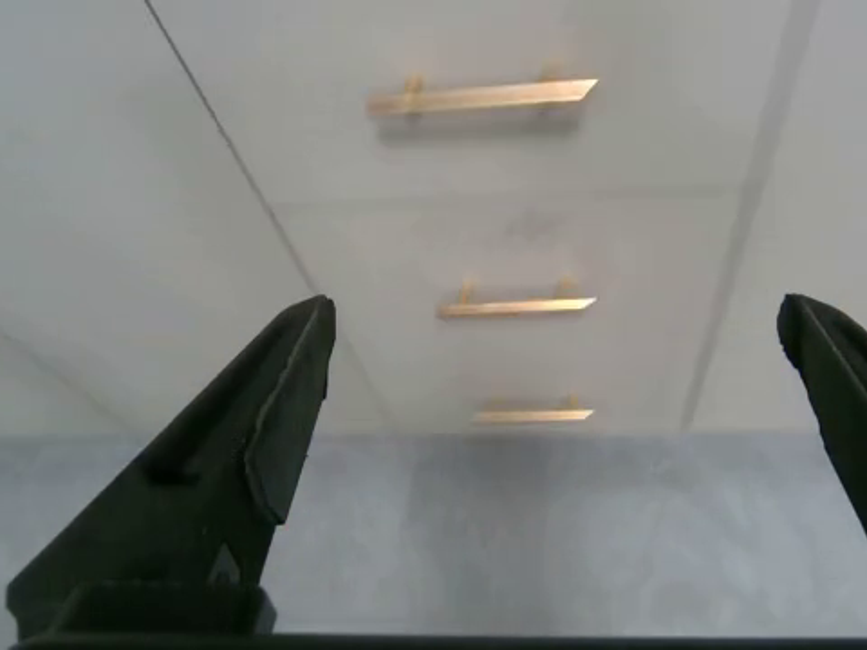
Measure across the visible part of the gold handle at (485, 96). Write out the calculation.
Real size ≈ 14.6 cm
Endpoints: (372, 96), (584, 96)
Apparent size = 584 - 372 = 212 px
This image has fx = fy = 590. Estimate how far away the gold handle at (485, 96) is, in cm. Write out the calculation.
Depth = focal length × real size / apparent size = 590 × 14.6 / 212 = 40.6 cm
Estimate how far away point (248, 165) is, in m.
0.46
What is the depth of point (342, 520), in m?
0.92
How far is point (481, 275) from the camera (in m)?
0.55
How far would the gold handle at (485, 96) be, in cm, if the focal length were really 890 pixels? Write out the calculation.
Depth = focal length × real size / apparent size = 890 × 14.6 / 212 = 61.3 cm
